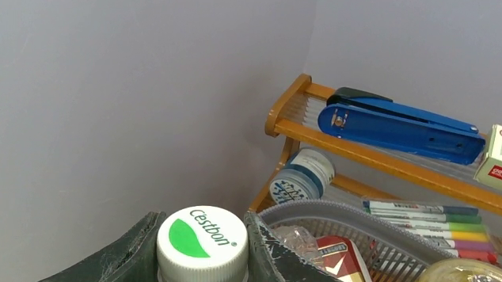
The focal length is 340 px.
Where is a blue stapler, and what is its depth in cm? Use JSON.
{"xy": [361, 116], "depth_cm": 35.4}
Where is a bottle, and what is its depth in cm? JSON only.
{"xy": [202, 235], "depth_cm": 11.5}
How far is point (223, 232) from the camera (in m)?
0.116
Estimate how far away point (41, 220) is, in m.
0.285
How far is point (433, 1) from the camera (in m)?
0.378
